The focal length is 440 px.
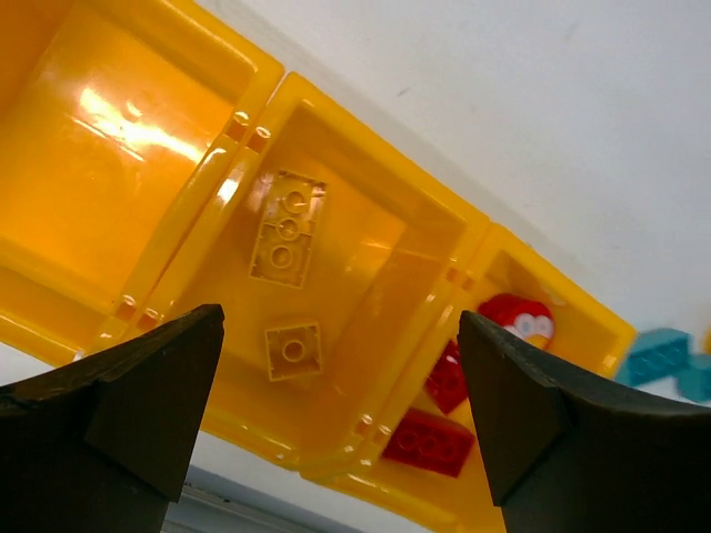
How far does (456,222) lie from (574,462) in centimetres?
15.7

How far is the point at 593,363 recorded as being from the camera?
0.256 m

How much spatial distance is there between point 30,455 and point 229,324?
20.5 centimetres

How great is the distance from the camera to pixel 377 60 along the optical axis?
269 mm

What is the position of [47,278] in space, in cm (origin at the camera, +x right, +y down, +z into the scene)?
(-16.6, 0.4, 23.3)

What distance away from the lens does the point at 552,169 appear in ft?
1.025

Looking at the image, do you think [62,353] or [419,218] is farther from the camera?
[419,218]

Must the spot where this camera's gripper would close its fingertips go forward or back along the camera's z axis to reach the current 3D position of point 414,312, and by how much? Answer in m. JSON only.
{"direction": "forward", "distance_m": 0.067}

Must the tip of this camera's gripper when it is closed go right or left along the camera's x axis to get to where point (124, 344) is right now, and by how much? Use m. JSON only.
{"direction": "left", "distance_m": 0.050}

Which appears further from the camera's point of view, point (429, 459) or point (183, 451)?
point (429, 459)

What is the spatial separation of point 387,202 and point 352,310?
74 millimetres

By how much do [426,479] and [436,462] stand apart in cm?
1.4

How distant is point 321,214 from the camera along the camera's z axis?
10.72 inches

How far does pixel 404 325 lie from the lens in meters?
0.217

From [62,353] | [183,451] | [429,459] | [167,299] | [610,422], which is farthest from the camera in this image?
[429,459]

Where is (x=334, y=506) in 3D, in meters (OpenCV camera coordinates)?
(-0.015, 0.167, 0.306)

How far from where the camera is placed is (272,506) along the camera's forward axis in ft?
0.980

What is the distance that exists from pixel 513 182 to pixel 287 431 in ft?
0.730

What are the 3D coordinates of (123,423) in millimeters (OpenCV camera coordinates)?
(-47, 31, 89)

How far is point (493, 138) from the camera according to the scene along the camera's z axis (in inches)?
11.70

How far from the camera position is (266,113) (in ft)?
0.598

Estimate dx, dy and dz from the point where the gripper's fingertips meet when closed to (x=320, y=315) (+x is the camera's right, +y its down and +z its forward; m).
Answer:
(-0.016, 0.013, 0.132)

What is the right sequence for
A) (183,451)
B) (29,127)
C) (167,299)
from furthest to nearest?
1. (29,127)
2. (167,299)
3. (183,451)

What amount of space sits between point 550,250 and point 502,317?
0.076m

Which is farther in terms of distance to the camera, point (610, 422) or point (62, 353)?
point (62, 353)

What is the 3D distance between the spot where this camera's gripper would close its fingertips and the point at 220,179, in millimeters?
81

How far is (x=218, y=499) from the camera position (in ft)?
0.955
